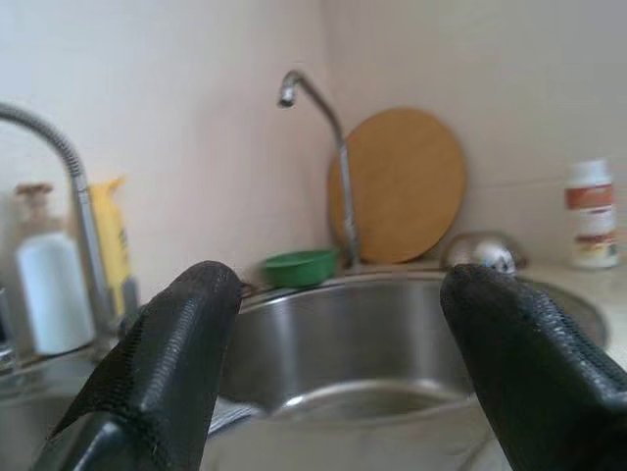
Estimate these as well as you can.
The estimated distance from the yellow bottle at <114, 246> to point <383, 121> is 515 millimeters.
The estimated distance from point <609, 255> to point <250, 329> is 452 millimeters.
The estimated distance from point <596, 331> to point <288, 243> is 503 millimeters.
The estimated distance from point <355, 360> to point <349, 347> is 20 millimeters.
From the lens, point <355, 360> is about 571 millimeters away.
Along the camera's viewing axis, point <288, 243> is 727 millimeters out.
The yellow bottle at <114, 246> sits 464 millimeters from the camera.
